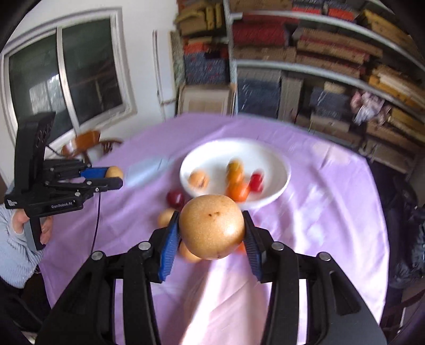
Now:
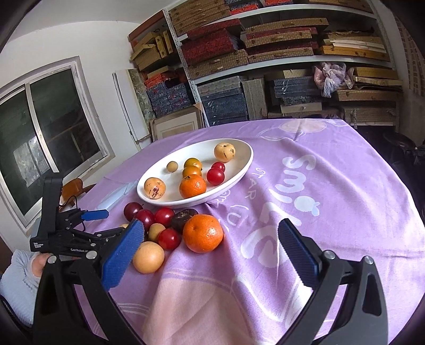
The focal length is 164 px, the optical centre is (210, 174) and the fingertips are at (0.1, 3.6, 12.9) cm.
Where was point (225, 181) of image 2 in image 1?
[263, 195]
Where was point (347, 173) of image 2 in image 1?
[352, 218]
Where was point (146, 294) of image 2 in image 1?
[188, 278]
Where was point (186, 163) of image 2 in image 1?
[231, 164]
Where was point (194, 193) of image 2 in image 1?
[238, 199]
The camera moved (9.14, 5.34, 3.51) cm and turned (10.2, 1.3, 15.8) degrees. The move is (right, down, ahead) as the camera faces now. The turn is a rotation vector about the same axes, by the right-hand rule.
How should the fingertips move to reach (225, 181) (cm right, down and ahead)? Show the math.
Match in image 1: (263, 195)
Lens distortion: small
Corrected for the turn = (263, 195) rotated by (-10.2, -1.3, -15.8) degrees = (268, 210)
Disparity in x = 268 − 225 = 43 px
Pixels from centre = 268 − 210 = 58 px
Depth = (focal length × move right − pixels from centre × move ahead) / disparity = (164 × 9.14 − 58 × 3.51) / 43 = (1498.96 − 203.58) / 43 = 1295.38 / 43 = 30.1 cm
Right of the camera = (x − centre x) × depth / focal length = (225 − 210) × 30.1 / 164 = 2.8 cm
Down from the camera = (y − centre y) × depth / focal length = (181 − 174) × 30.1 / 164 = 1.3 cm
Offset = (right, down, depth) − fingertips = (2.8, 1.3, 30.1) − (0.1, 3.6, 12.9) = (2.7, -2.3, 17.2) cm
If I closed now, would that point be between the fingertips? no
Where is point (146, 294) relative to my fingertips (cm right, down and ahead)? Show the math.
Match in image 1: (188, 278)
Lens distortion: too large to triangulate
Depth ≈ 14.9 cm
Right of the camera ≈ -7.9 cm
Down from the camera ≈ 14.7 cm
Offset = (right, down, depth) − fingertips = (-7.9, 14.7, 14.9) − (0.1, 3.6, 12.9) = (-8.0, 11.1, 2.0) cm
If I closed now, would that point be between the fingertips? no
